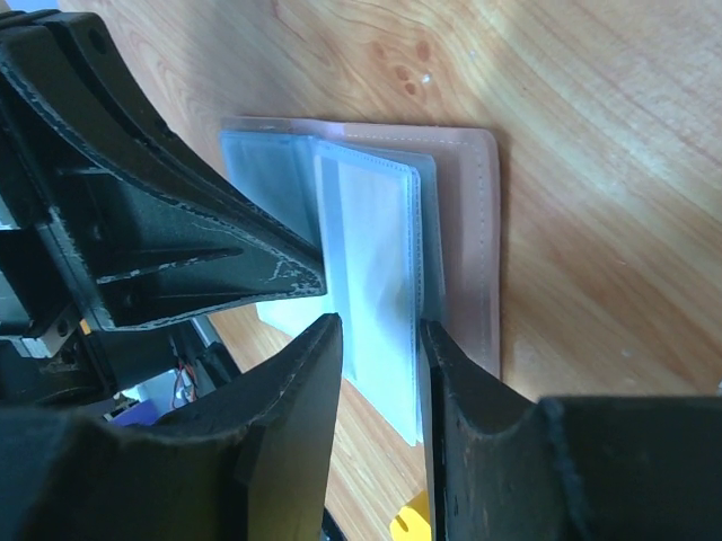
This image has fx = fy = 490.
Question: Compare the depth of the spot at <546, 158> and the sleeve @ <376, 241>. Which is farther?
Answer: The sleeve @ <376, 241>

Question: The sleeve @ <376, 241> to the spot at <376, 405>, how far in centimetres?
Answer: ~6.5 cm

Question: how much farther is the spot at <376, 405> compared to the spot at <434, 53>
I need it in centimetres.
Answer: ~5.2 cm

